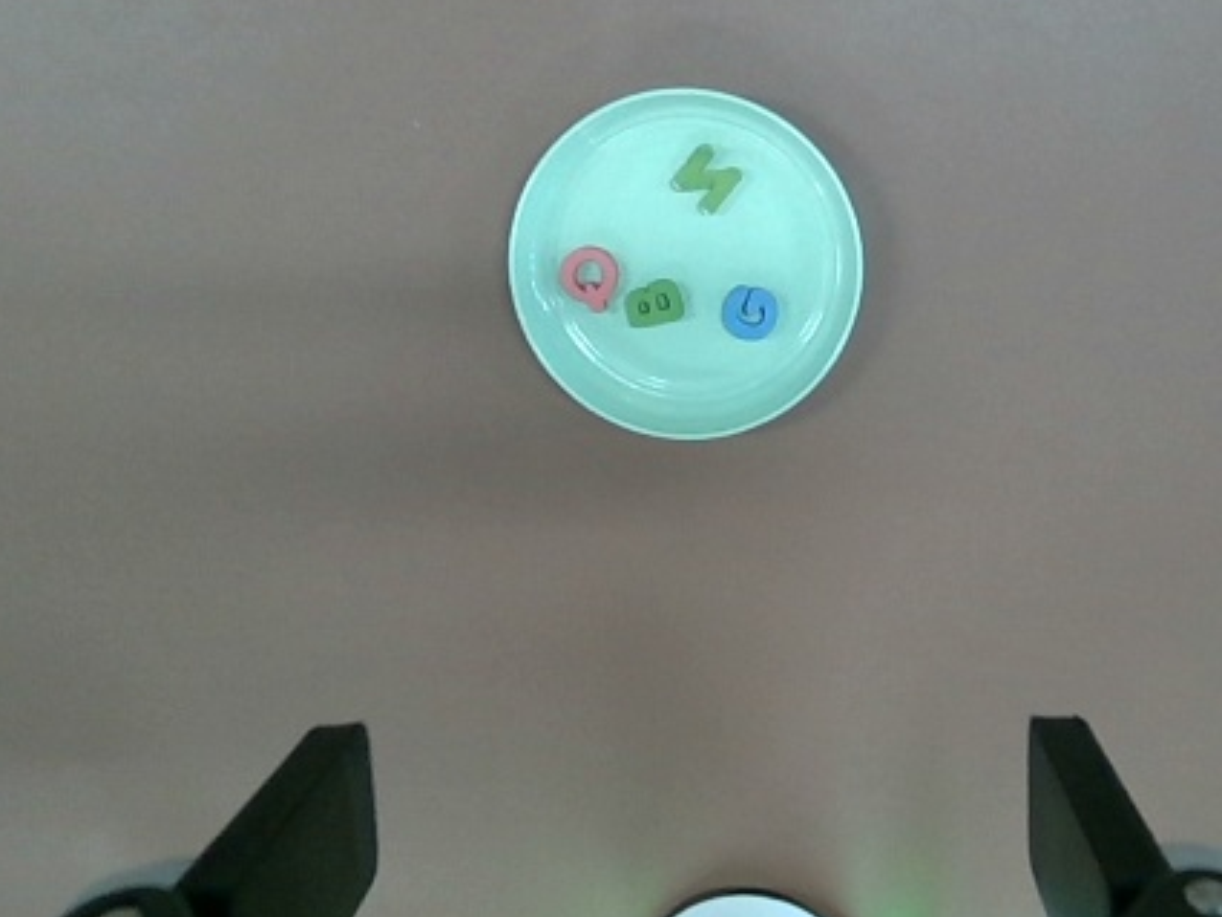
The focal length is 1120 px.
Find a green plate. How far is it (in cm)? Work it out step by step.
Pixel: (688, 242)
Endpoints: (510, 264), (861, 264)
Apparent size = 861 - 510 = 351 px
True size ≈ 19.7 cm
Distance from the camera = focal length * true size / apparent size = 1120 * 19.7 / 351 = 62.9 cm
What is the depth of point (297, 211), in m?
0.650
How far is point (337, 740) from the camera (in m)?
0.142
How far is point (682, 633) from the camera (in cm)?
69.5
